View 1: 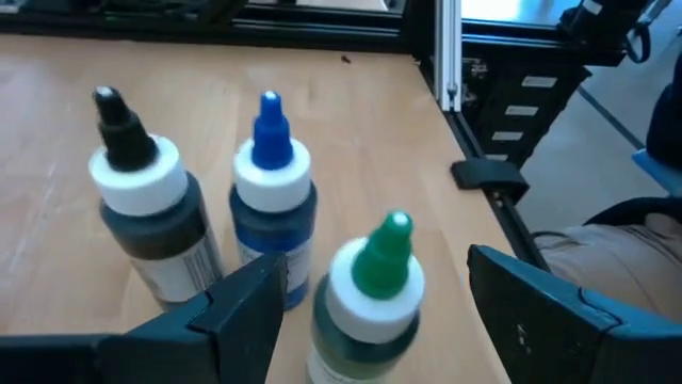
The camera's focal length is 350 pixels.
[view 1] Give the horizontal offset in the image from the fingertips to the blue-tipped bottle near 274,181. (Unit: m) Approximately 0.033 m left.
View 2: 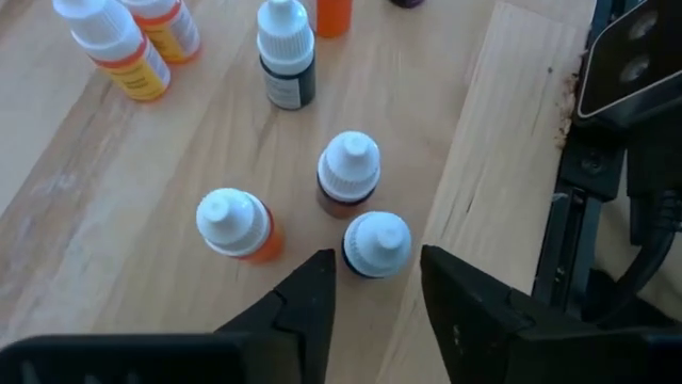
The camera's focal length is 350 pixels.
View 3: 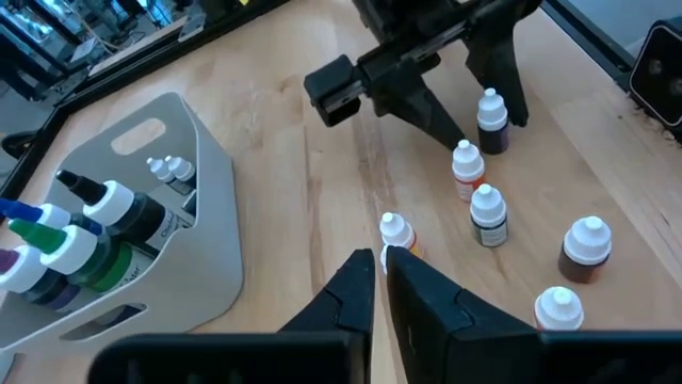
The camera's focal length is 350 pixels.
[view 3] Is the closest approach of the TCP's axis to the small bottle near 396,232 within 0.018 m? No
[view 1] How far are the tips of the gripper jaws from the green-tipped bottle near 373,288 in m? Distance is 0.022 m.
